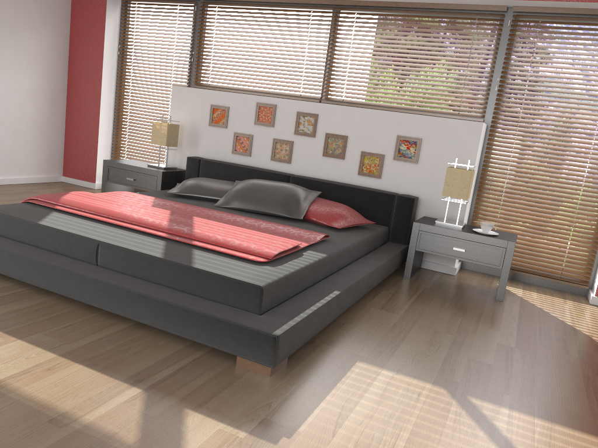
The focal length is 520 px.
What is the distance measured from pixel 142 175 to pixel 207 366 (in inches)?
119

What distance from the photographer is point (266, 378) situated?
6.75 feet

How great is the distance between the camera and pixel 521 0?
12.4 ft

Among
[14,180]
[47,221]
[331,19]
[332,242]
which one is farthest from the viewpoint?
[14,180]

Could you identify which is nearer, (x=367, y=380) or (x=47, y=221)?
(x=367, y=380)

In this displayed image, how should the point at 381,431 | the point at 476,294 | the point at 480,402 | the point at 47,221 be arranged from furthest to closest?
the point at 476,294, the point at 47,221, the point at 480,402, the point at 381,431

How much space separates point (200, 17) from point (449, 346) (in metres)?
4.04

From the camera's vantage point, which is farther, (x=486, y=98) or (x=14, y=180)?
(x=14, y=180)

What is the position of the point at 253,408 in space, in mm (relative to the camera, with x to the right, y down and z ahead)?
(-160, 653, 1830)

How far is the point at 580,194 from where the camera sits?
13.1ft

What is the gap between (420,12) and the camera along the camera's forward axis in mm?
4247

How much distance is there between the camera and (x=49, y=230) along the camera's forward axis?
268cm

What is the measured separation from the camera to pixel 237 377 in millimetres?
2031

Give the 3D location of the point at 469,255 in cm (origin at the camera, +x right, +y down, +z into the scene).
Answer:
(120, 22, 362)

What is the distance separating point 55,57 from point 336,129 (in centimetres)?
326

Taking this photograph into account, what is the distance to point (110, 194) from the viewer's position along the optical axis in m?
3.66

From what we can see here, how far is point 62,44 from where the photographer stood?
5.54m

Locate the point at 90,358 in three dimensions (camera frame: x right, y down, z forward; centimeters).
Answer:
(-81, 53, 202)

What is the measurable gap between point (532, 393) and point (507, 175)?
7.67ft

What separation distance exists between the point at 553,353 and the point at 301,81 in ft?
10.4

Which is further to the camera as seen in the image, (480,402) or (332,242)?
(332,242)

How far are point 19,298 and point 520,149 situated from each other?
11.7 feet

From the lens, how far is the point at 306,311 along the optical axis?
2.32 metres
